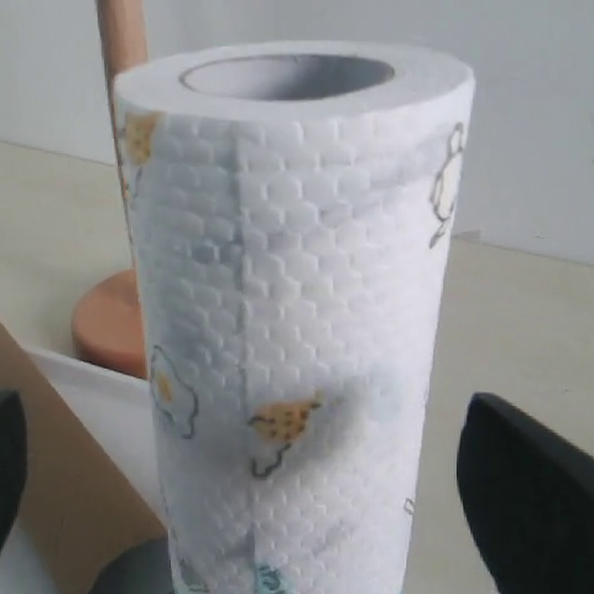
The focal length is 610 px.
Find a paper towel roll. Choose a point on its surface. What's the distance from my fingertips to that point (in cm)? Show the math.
Where the fingertips would meet: pixel (247, 433), depth ≈ 12.0 cm
Paper towel roll: pixel (292, 170), depth ≈ 11.4 cm
Forward = object depth - fingertip depth = 11.4 - 12.0 = -0.6 cm
Right of the fingertips ≈ 0.8 cm
Down from the fingertips ≈ -5.1 cm
Straight-line distance = √(forward² + right² + down²) = √((-0.6)² + 0.8² + (-5.1)²) = 5.2 cm
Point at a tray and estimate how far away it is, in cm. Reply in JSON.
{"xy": [110, 401], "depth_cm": 40.2}
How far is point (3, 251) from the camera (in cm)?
59.8
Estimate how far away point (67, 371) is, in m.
0.423
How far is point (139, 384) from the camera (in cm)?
40.7
